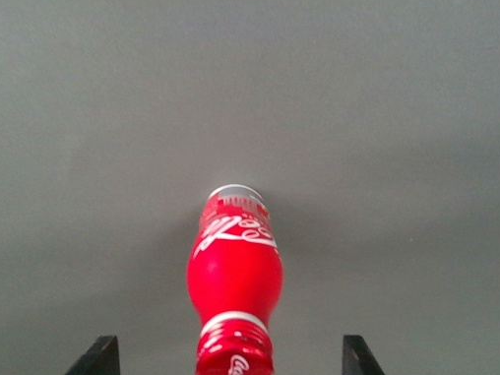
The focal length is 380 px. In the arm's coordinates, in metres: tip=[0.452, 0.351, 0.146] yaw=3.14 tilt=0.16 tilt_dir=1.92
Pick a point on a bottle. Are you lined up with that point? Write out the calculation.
Bottle: pixel (233, 268)
Where the gripper would land: (226, 342)
Error right in the image ≈ 0.004 m
Error up in the image ≈ 0.018 m
Image right, in the arm's axes = (cos(yaw), sin(yaw)) = (cos(3.14), sin(3.14)) = (-1.000, 0.002)
Image up, in the arm's axes = (-sin(yaw), cos(yaw)) = (-0.002, -1.000)
Move = error right × image right + error up × image up = 0.004 × (-1.000, 0.002) + 0.018 × (-0.002, -1.000) = (-0.004, -0.018) m
New position = tip + move = (0.452, 0.351) + (-0.004, -0.018) = (0.448, 0.333) m
Length of the move = √((-0.004)² + (-0.018)²) = 0.018 m
Lined up (within 0.02 m)? 0.018 < 0.02, so yes
